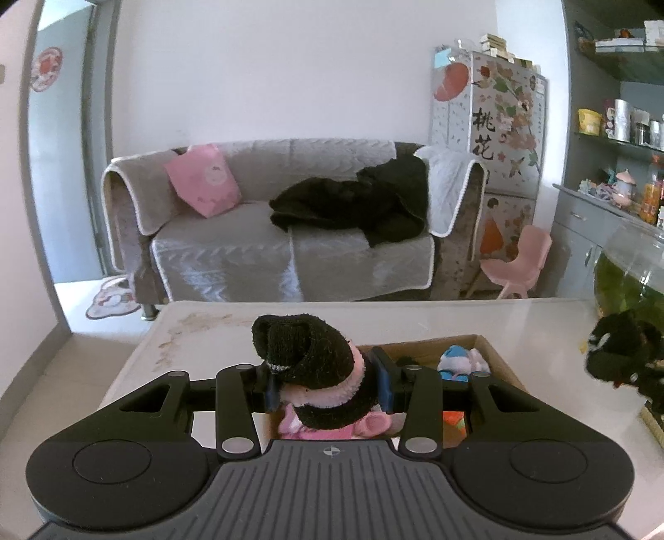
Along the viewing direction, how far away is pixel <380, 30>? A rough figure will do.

approximately 53 in

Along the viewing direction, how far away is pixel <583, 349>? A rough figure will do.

approximately 18 in

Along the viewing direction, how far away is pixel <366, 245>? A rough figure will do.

approximately 47 in

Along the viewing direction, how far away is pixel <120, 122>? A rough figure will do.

approximately 55 in

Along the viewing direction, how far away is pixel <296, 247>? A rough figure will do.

approximately 47 in

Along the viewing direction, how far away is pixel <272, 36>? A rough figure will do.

approximately 52 in

